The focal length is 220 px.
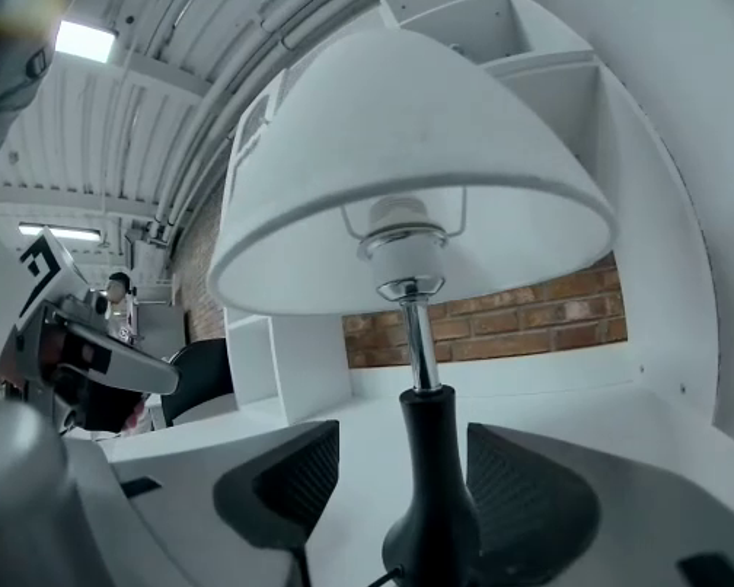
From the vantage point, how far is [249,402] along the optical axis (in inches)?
23.35

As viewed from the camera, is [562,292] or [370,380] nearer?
[562,292]

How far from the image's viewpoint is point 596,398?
0.226m

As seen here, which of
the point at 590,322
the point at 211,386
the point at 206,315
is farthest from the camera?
the point at 206,315

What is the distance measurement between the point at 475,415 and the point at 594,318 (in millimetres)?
347

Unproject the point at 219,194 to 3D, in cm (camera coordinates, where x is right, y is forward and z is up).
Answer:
(-131.4, 175.5, 88.6)

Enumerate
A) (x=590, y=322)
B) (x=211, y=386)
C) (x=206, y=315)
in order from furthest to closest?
(x=206, y=315), (x=211, y=386), (x=590, y=322)

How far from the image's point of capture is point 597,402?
213 mm

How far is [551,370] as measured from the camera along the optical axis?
12.57 inches

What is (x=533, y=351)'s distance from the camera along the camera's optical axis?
1.309 feet

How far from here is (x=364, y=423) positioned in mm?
387

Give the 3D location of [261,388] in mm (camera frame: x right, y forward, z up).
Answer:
(-339, 633, -287)

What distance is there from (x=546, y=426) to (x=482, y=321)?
0.291 meters

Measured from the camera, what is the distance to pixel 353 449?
0.960 ft

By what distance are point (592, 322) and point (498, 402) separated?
0.280 m

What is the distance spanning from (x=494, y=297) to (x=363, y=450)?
0.428m

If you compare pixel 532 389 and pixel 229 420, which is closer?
pixel 532 389

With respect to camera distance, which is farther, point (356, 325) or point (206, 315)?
point (206, 315)

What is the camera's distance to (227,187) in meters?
0.693

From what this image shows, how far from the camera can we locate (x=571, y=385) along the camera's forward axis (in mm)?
289

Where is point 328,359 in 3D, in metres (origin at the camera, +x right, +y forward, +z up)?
(-0.103, 0.560, -0.169)

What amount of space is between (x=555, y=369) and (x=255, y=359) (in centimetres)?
79.0

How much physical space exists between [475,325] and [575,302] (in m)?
0.242
